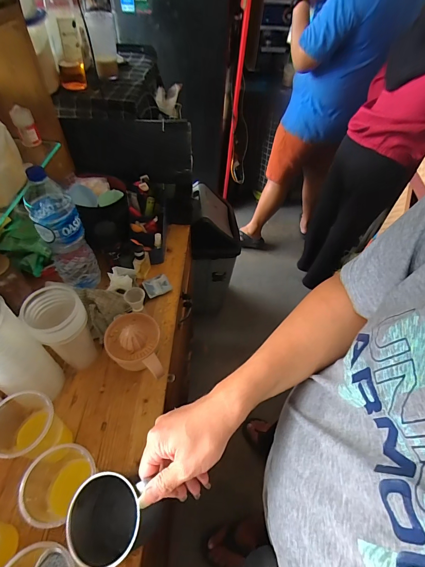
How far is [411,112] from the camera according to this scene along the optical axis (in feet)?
3.624

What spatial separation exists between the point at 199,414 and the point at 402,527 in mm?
194

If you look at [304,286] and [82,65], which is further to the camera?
[304,286]

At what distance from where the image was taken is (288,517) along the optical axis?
0.979 feet

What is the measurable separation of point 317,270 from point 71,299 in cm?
153.1

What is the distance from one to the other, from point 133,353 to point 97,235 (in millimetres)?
300

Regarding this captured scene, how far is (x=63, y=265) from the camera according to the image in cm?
70.5

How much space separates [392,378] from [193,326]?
4.460 feet

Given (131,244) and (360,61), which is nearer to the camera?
(131,244)

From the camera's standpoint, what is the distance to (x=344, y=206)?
4.673ft

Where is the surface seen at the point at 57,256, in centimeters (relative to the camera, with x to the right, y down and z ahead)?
(-34.2, -6.0, 68.2)

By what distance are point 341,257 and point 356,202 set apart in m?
0.397

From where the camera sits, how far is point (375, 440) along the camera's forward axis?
9.66 inches

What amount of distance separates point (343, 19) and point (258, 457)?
66.12 inches

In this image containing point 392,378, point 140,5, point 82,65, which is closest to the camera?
point 392,378

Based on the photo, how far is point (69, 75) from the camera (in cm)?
85.9

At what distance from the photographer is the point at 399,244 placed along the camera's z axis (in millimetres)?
296

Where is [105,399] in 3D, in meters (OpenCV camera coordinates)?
(-0.213, 0.231, 0.614)

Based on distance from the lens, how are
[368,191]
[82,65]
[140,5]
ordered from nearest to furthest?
[82,65] < [368,191] < [140,5]

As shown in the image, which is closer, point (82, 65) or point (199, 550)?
point (82, 65)

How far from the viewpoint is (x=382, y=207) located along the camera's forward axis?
145.2 cm

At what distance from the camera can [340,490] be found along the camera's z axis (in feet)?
0.828

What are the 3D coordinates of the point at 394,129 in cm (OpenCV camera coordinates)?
(66.6, -56.3, 113.0)
